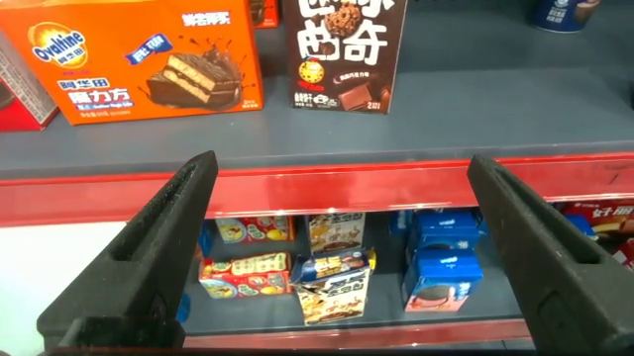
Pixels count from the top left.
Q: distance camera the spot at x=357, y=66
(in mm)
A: Roughly 266 millimetres.
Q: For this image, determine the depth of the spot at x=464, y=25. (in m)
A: Maybe 0.429 metres.
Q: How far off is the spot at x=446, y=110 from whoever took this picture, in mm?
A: About 303 millimetres.
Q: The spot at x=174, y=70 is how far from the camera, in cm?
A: Approximately 26.5 centimetres.
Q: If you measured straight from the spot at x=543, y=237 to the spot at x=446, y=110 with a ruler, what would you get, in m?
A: Around 0.243 metres.
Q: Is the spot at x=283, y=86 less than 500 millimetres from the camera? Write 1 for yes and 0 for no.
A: 1
